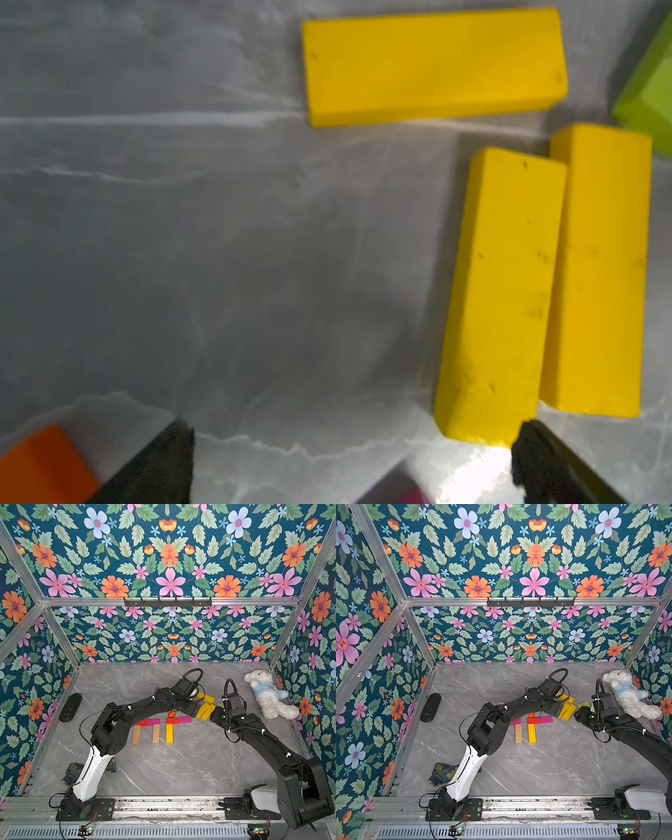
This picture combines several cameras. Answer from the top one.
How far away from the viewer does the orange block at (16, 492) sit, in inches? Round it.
roughly 5 in

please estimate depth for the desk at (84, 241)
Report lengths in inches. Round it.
roughly 5 in

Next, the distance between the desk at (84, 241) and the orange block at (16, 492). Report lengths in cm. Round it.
roughly 7 cm

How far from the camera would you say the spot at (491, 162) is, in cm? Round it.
roughly 12 cm

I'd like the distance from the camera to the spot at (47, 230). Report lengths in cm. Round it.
roughly 13 cm

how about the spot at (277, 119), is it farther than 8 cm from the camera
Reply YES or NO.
YES

